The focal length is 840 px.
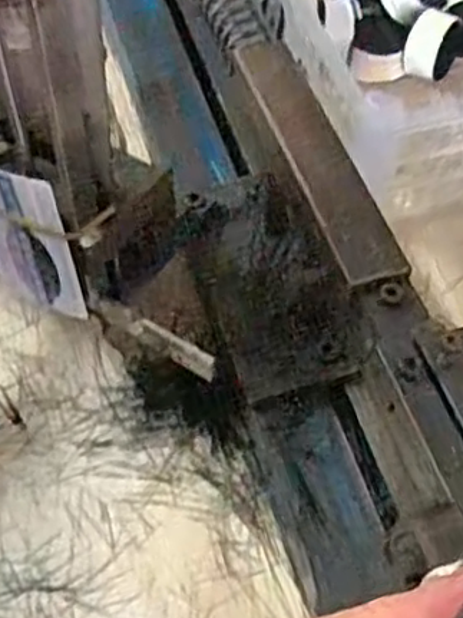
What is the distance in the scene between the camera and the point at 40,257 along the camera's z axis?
1.368 ft

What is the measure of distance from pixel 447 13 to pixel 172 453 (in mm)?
384

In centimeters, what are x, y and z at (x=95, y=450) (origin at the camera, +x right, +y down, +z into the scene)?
(-7.6, 7.9, 48.4)

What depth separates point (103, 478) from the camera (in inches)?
18.73

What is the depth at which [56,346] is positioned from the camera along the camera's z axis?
0.520m

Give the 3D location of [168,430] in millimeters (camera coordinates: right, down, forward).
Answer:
(-36, 69, 489)

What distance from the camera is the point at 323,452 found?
1.468 ft

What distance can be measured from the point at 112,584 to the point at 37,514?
0.183 ft

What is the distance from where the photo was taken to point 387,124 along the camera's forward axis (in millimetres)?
498

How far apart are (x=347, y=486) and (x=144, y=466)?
0.382ft

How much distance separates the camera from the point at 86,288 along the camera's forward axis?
436 mm

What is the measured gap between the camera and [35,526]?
0.459m

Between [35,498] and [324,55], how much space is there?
38.2 cm

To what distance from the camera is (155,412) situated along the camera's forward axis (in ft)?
1.626

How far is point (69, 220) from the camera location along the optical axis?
0.393m

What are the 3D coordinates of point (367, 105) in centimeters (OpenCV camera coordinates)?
(8.1, -12.1, 49.2)
